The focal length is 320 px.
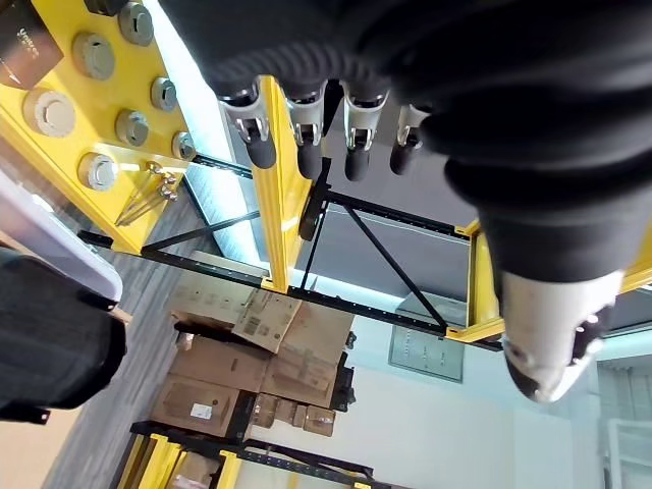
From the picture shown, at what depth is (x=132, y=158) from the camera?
84.3 centimetres

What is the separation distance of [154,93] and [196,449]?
1622mm

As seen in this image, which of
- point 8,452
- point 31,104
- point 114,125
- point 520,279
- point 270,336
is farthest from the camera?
point 270,336

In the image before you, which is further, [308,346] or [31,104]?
[308,346]

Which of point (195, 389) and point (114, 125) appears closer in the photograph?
point (114, 125)

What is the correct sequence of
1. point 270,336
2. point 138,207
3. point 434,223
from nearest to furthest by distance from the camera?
point 138,207
point 434,223
point 270,336

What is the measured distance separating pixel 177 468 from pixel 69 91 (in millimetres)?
1691

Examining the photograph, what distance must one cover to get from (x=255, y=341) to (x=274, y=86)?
136.9cm

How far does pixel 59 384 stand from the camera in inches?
12.90

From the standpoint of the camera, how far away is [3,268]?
0.247 m

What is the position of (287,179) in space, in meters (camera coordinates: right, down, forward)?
(-0.076, -0.141, 0.543)

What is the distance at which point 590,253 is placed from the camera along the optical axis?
0.183 ft

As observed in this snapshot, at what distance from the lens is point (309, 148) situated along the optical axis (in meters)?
0.167

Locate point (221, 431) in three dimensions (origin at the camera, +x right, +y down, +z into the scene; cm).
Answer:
(-60.1, 92.5, 172.5)

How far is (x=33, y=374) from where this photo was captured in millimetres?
290

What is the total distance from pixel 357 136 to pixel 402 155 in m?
0.035

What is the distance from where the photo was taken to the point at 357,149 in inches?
6.49

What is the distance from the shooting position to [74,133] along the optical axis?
0.661 m

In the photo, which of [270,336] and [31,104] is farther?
[270,336]

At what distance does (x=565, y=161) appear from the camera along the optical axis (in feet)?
0.159

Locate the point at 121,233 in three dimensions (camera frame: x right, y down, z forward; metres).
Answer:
(-0.595, -0.079, 0.899)

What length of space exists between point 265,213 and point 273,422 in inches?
63.98

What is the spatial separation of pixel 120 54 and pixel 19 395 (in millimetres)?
775
